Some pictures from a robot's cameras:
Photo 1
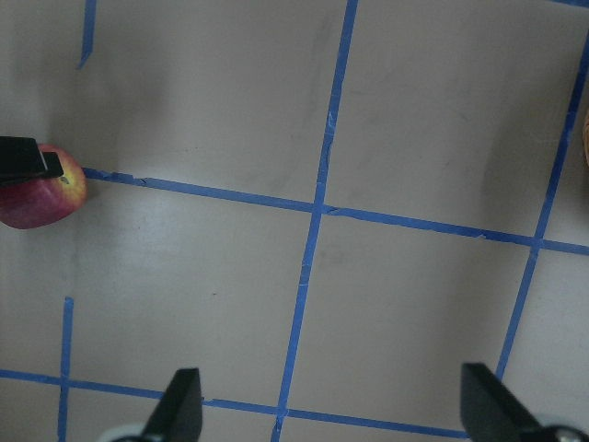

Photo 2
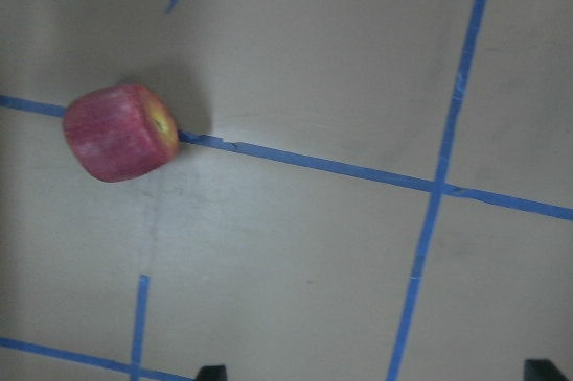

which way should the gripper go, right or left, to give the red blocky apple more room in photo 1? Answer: Right.
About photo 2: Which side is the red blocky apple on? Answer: Left.
